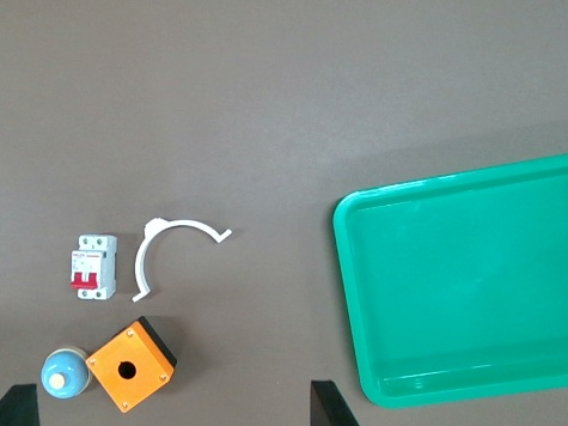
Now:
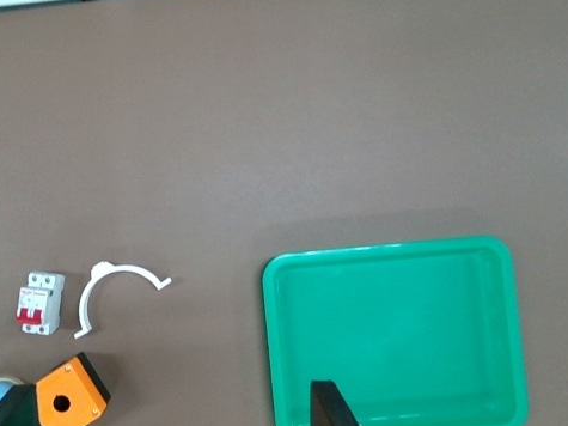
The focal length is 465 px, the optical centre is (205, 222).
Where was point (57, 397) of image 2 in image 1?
[122, 364]
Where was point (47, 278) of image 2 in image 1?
[98, 239]
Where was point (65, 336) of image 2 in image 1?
[123, 301]
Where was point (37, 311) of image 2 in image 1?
[92, 275]
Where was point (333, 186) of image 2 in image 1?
[404, 111]
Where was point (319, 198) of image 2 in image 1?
[390, 126]
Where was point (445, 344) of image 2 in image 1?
[548, 278]
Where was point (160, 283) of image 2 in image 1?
[220, 235]
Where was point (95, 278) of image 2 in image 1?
[148, 236]
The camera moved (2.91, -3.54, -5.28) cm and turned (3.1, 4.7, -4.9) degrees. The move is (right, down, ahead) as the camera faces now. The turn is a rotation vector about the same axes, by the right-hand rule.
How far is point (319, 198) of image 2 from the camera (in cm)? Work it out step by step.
In image 1: (390, 126)
Lens distortion: small
Without the rotation = (390, 126) rotated by (-3.1, -4.7, 4.9) degrees = (352, 168)
Shift in x = 352 - 319 = 33 px
Pixels from centre = 352 - 205 = 147 px
Depth = (focal length * move right - pixels from centre * move ahead) / shift = (465 * 2.91 - 147 * (-5.28)) / 33 = (1353.15 - (-776.16)) / 33 = 2129.31 / 33 = 64.5 cm
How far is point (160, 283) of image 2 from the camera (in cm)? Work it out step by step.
In image 1: (220, 235)
Lens distortion: small
Without the rotation = (220, 235) rotated by (-3.1, -4.7, 4.9) degrees = (180, 260)
Shift in y = 260 - 283 = -23 px
Pixels from centre = 260 - 222 = 38 px
Depth = (focal length * move down - pixels from centre * move ahead) / shift = (465 * (-3.54) - 38 * (-5.28)) / (-23) = (-1646.1 - (-200.64)) / (-23) = -1445.46 / (-23) = 62.8 cm
